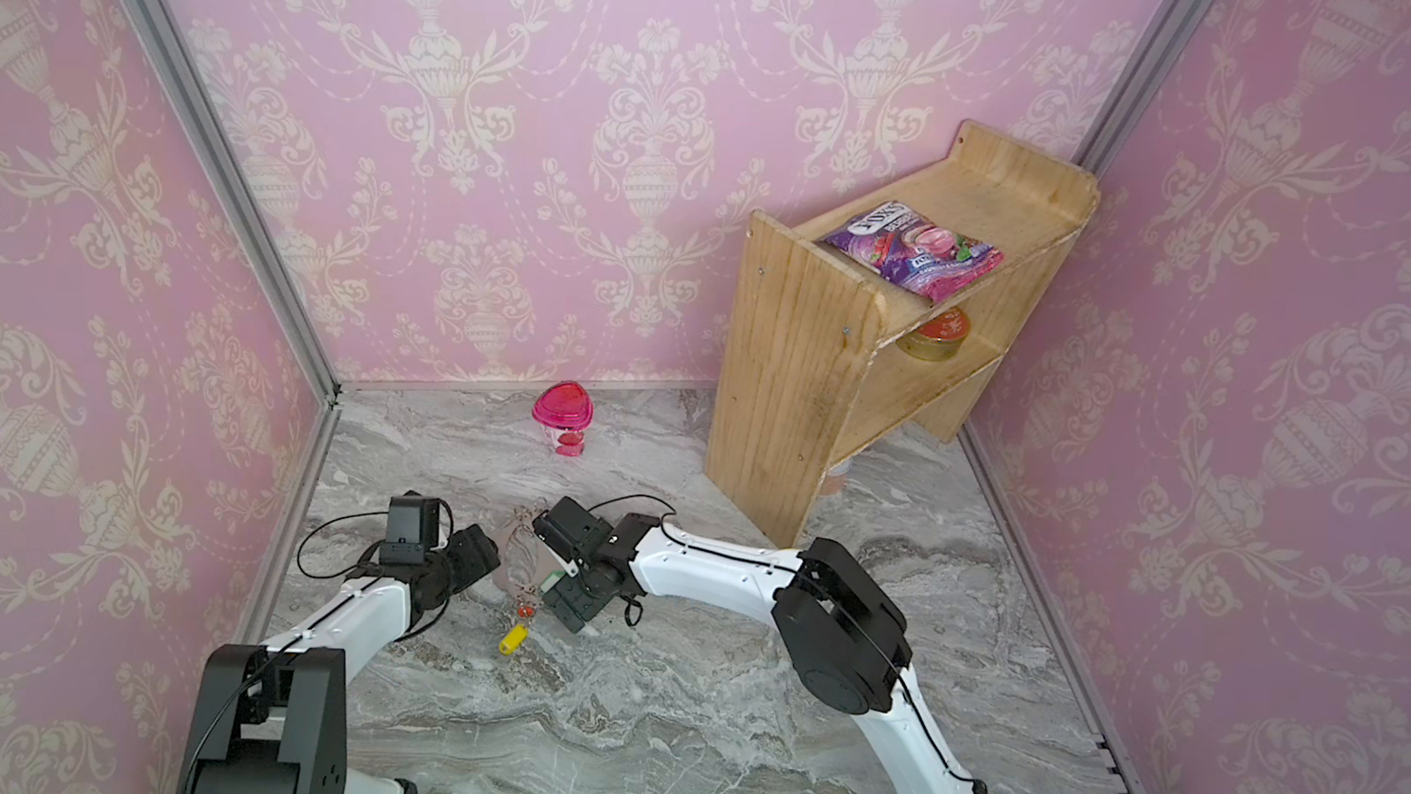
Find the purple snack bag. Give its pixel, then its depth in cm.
(903, 247), 73.1 cm
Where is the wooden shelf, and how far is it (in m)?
(819, 365), 0.754 m
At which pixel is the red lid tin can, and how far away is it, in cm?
(939, 339), 94.9 cm
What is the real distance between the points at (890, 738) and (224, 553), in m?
0.89
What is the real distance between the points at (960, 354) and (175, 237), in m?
1.10
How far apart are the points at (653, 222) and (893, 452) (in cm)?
56.8
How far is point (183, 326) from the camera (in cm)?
87.3
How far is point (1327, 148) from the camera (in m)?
0.64
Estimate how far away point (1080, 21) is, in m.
0.80
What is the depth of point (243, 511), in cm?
100.5
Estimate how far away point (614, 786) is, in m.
0.80
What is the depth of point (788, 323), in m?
0.76
